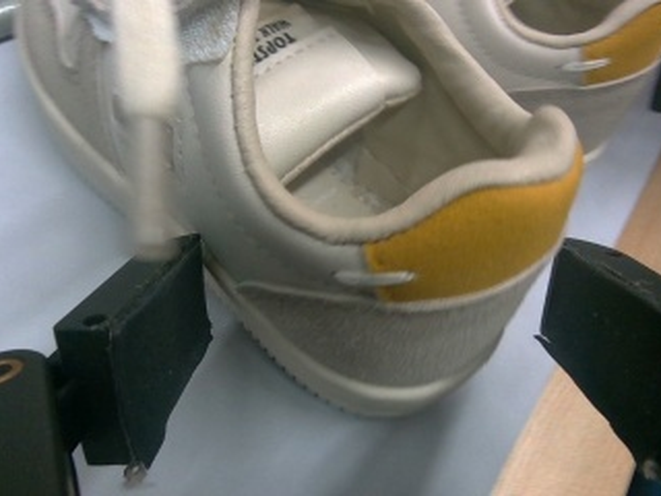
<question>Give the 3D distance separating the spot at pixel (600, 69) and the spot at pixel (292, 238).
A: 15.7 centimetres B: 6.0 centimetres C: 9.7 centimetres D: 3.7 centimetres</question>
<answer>C</answer>
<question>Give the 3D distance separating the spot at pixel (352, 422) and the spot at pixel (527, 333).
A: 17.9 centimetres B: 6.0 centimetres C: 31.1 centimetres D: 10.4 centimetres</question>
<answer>B</answer>
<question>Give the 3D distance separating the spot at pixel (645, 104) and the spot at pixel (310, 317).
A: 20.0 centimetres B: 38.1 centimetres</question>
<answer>A</answer>
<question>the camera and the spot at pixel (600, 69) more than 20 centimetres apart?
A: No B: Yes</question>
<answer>A</answer>
